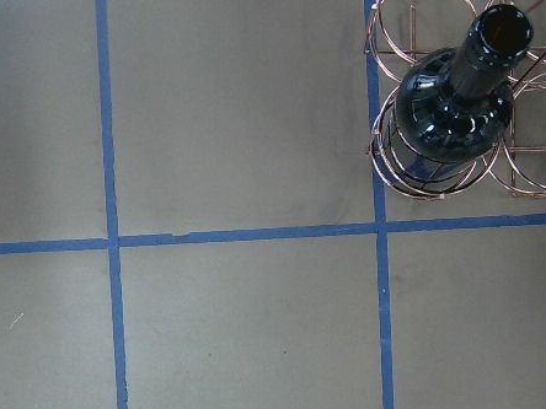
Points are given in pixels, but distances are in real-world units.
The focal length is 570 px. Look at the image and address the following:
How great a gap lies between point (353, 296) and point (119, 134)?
10.17 inches

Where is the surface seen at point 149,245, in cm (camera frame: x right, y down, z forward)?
(-11.2, 3.7, 52.8)

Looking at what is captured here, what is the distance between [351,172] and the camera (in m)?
0.51

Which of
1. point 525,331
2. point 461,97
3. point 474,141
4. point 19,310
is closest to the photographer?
point 461,97

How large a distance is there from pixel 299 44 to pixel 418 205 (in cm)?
18.0

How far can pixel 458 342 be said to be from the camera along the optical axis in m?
0.50

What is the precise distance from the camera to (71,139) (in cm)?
53.7

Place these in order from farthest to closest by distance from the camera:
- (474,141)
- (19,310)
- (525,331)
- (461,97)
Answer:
(19,310) > (525,331) > (474,141) > (461,97)

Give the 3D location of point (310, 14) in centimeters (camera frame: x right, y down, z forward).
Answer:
(3.4, -17.0, 51.5)

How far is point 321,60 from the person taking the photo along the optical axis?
51.4cm

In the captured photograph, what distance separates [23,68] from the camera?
1.778ft

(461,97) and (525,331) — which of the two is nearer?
(461,97)

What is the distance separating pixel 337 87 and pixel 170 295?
0.24 metres

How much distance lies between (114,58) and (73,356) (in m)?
0.28

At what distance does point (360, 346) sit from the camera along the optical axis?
1.660 ft

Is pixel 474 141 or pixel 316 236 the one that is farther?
pixel 316 236

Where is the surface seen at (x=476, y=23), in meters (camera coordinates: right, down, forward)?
(0.093, -0.083, 0.257)

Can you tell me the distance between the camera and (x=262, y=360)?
515 mm

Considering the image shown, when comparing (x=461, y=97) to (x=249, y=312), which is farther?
(x=249, y=312)

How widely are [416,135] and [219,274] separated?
246 millimetres

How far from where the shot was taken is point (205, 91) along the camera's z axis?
0.52m

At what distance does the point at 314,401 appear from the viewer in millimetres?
510

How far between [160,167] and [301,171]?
12.9 cm
